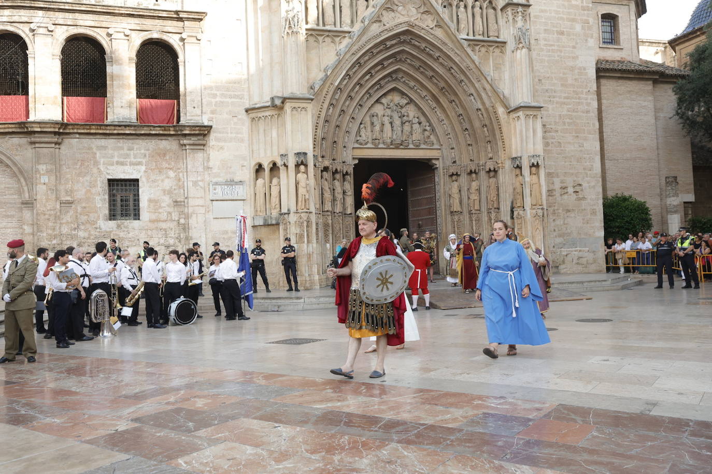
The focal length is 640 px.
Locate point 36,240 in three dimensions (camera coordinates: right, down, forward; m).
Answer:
(-9.32, 0.10, 18.53)

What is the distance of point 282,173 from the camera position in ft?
63.8

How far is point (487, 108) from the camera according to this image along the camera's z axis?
71.7 feet

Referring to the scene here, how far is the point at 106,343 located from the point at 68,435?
20.1ft

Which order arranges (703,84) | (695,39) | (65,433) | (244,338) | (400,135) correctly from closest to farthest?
(65,433), (244,338), (400,135), (703,84), (695,39)

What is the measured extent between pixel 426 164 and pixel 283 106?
6.57 m

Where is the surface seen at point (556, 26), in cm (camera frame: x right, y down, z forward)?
(746, -784, 2364)

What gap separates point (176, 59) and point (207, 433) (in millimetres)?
18284

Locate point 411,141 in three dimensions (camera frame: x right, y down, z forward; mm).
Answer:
(1947, -3373, 22453)

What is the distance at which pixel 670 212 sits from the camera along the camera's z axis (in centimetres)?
2792

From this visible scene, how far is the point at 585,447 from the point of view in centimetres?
411

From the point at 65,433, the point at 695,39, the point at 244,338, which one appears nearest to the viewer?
the point at 65,433

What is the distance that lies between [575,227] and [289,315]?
43.7 ft

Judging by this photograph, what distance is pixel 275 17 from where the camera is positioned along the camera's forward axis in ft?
65.2

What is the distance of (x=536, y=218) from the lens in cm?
2123

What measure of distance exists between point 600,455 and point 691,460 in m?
0.50

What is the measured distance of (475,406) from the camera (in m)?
5.23

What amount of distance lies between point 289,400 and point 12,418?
2339 mm

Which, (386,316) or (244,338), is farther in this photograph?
(244,338)

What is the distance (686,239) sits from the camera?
17.8 metres

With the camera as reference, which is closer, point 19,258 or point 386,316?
point 386,316

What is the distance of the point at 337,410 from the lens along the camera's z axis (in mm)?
5297

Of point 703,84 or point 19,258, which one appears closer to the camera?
point 19,258
